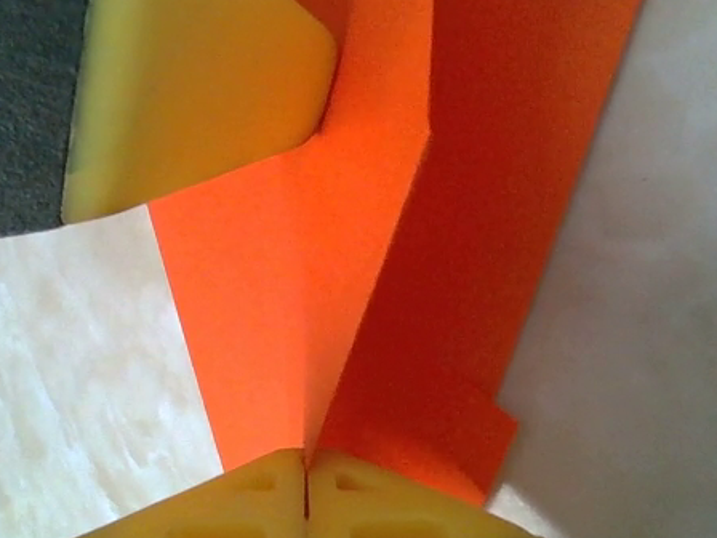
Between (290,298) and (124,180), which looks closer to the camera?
(124,180)

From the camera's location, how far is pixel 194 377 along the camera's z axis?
14.7 centimetres

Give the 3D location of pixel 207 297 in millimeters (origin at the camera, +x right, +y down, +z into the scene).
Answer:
(-34, 6, 138)

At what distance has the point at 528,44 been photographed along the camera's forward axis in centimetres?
8.9

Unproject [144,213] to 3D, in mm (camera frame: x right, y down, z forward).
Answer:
(-53, -14, 152)

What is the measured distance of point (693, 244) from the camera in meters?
0.083

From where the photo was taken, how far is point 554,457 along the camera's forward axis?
9.7cm

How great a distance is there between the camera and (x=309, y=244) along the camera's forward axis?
0.375ft

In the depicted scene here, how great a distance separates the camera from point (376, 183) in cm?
10.0

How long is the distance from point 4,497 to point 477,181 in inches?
8.47

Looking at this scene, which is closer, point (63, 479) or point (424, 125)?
point (424, 125)

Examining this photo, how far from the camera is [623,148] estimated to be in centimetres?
8.7

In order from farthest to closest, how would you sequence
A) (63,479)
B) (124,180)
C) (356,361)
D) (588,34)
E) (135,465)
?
1. (63,479)
2. (135,465)
3. (356,361)
4. (588,34)
5. (124,180)

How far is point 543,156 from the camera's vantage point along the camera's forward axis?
91 mm

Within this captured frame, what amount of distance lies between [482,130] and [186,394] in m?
0.096

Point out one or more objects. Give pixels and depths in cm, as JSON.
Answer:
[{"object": "orange paper", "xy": [492, 143], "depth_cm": 9.4}]

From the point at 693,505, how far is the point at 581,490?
14mm

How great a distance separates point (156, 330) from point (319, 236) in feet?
0.212
